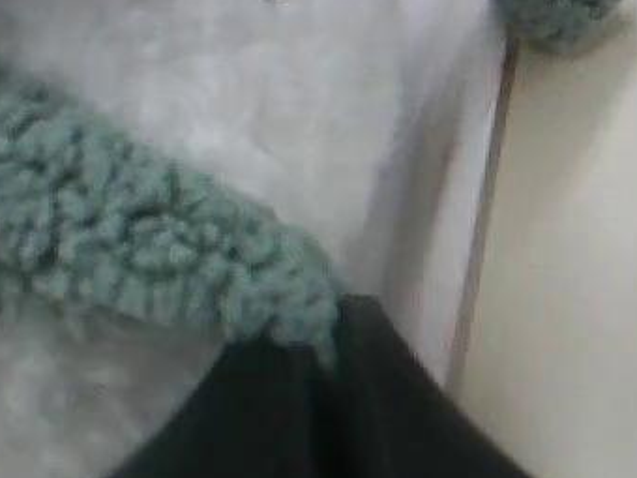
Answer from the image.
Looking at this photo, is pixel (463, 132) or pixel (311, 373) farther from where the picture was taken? pixel (463, 132)
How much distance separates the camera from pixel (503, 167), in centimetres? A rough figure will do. 20cm
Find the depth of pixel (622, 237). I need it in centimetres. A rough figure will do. 18cm
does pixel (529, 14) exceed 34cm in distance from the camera no
